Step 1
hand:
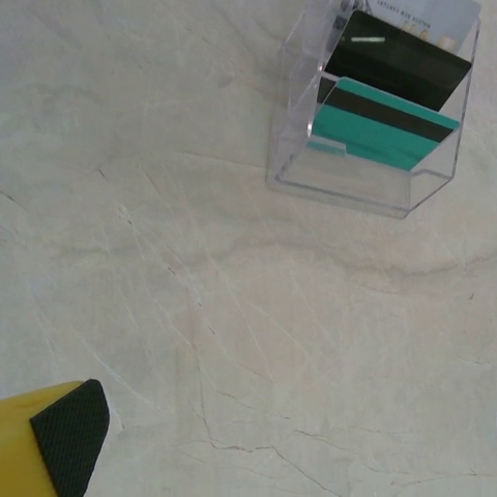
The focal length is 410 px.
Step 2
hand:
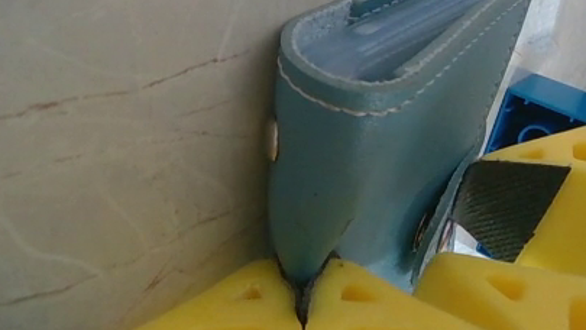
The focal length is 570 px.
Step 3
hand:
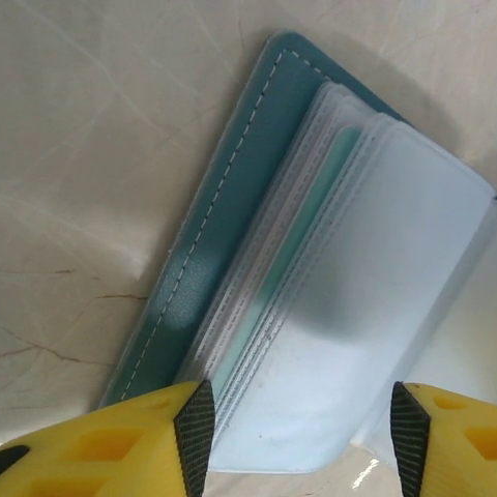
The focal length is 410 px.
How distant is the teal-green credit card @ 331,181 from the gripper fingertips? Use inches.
Approximately 2.0 inches

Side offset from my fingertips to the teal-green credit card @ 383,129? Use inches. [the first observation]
Right: 2.0 inches

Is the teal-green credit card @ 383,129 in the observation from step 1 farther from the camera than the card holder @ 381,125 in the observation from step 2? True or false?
True

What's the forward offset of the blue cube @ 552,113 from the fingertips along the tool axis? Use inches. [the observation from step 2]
Approximately 4.2 inches

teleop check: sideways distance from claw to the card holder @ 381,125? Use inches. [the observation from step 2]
Right: 0.4 inches

